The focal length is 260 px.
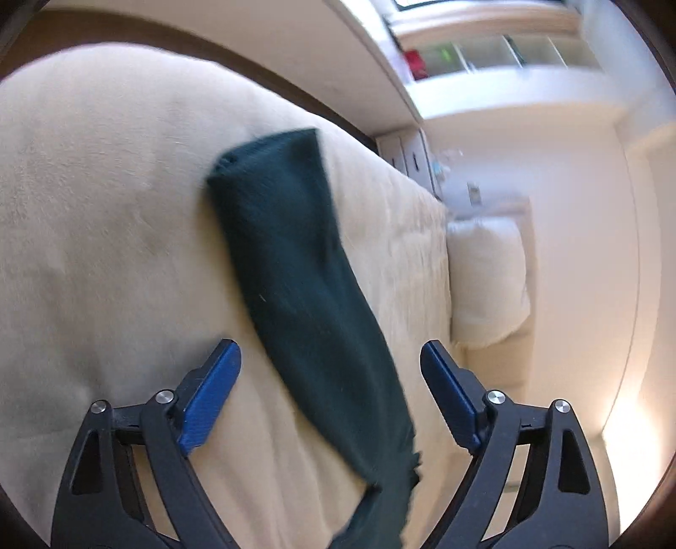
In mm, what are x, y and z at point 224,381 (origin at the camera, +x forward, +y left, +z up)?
(96, 44, -45)

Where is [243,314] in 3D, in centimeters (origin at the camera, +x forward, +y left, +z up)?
(13.5, 4.7, -2.2)

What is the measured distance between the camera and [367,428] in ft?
0.717

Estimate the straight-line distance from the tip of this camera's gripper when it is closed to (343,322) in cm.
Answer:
5.9

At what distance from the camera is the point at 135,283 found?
8.4cm

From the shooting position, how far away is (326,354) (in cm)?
17.5

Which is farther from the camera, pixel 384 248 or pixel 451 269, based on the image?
pixel 451 269

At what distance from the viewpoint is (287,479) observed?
139 mm

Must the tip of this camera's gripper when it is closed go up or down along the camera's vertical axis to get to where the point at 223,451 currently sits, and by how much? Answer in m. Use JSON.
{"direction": "down", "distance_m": 0.058}

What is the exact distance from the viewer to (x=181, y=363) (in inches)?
3.91

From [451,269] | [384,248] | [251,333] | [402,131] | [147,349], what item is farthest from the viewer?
[402,131]

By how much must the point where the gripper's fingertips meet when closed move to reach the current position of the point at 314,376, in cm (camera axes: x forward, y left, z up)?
(3.5, 1.1, -3.4)

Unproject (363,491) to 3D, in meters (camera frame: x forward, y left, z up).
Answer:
(0.228, -0.040, -0.260)

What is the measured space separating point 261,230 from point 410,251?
1.039ft

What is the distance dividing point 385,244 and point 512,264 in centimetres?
105.5

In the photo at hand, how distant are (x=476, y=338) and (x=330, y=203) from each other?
1.202 meters

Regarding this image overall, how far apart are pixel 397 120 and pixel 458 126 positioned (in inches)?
19.11

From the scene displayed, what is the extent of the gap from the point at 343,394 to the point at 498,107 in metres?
1.900

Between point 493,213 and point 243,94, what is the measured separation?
79.99 inches

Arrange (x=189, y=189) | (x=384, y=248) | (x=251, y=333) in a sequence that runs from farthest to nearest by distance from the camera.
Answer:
(x=384, y=248) > (x=251, y=333) > (x=189, y=189)

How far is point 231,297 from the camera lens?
13.0 centimetres

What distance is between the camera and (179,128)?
4.01 inches

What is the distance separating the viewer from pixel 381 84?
1.029 metres

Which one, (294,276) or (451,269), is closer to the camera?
(294,276)

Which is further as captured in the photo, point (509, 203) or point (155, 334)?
point (509, 203)

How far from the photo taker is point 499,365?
1.682 m

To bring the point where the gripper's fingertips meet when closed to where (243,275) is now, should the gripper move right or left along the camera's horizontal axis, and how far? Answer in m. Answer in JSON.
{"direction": "left", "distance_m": 0.046}
